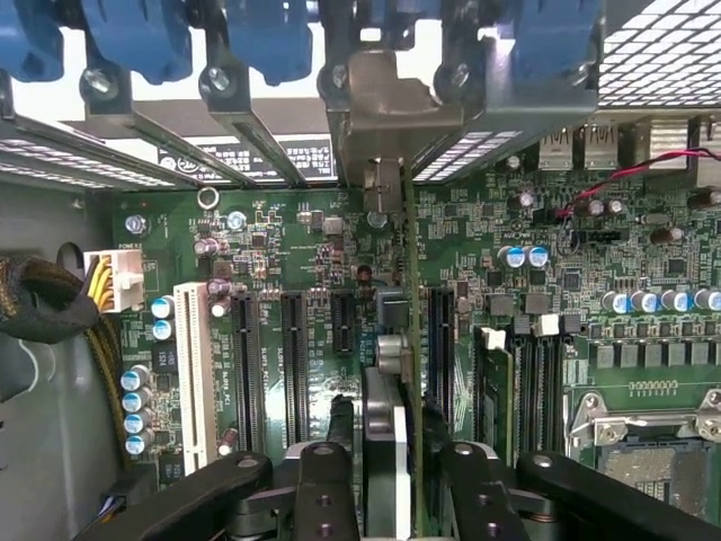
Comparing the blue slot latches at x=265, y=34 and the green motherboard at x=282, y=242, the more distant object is the green motherboard.
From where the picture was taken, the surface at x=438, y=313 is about 180 millimeters away.
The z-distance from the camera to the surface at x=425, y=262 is 187 millimeters.
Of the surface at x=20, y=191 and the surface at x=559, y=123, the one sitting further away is the surface at x=20, y=191.
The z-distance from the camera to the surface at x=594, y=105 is 77 millimeters.
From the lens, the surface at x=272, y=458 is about 190 millimeters away.
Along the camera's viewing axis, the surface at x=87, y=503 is 171 millimeters out.
